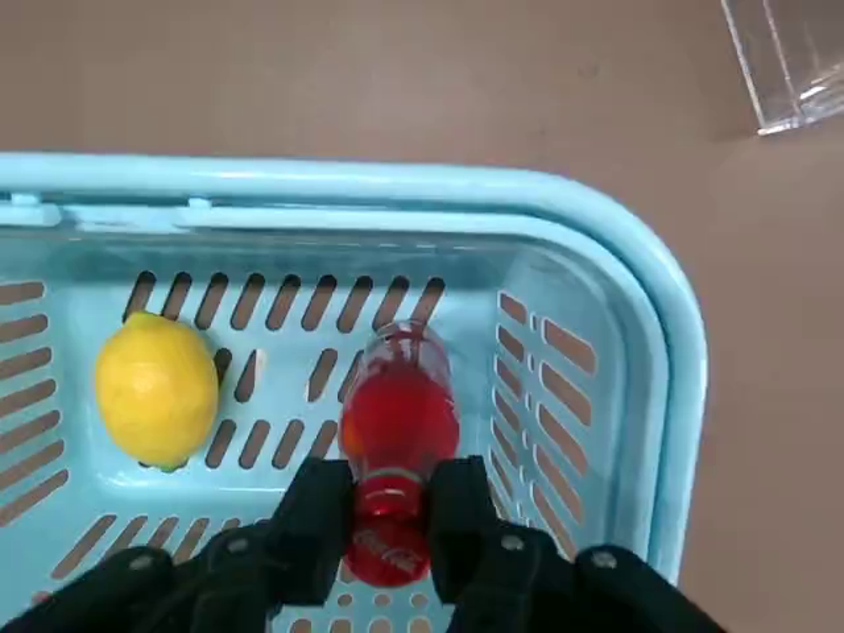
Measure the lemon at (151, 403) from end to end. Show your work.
Real span ≈ 7.6 cm
Endpoints: (134, 458), (177, 322)
Span in the image = √((177 − 134)² + (458 − 322)²) = 143 px
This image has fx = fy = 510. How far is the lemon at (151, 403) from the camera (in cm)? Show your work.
Distance = focal length × real span / span in the image = 510 × 7.6 / 143 = 27.1 cm
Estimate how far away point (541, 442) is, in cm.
22.5
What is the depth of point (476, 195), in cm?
12.8
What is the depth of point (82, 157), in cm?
12.6
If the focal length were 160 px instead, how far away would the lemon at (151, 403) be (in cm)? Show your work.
Distance = focal length × real span / span in the image = 160 × 7.6 / 143 = 8.5 cm
